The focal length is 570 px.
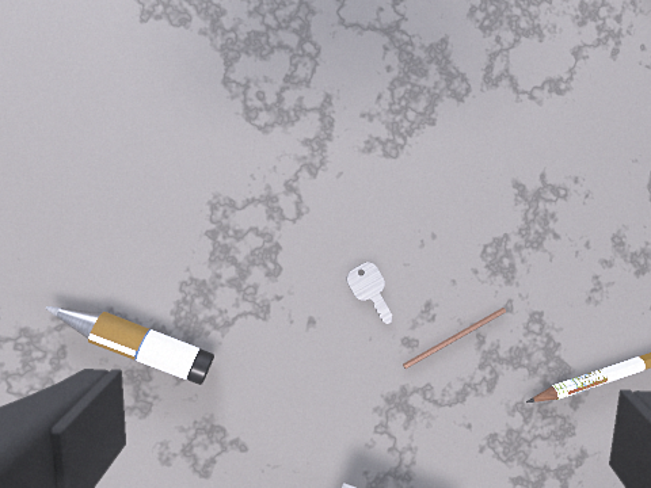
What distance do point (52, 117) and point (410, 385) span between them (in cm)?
25.2

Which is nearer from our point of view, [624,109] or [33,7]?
[33,7]

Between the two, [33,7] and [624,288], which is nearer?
[33,7]

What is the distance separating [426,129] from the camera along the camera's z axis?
337mm

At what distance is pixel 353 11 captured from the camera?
0.34m

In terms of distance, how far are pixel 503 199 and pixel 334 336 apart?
0.13 metres

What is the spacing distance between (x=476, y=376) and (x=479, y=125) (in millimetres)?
152

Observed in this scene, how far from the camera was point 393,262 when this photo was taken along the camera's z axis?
0.33 metres

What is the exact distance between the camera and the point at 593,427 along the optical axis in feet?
1.13

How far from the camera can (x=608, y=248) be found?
0.35 meters

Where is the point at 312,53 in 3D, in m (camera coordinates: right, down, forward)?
(-0.007, -0.112, 0.332)

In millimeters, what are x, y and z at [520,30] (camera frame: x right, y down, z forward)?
(120, -132, 345)

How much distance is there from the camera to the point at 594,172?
34.7cm

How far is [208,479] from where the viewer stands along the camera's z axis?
32.0 cm

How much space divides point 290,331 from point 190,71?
159 mm

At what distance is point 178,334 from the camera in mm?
320
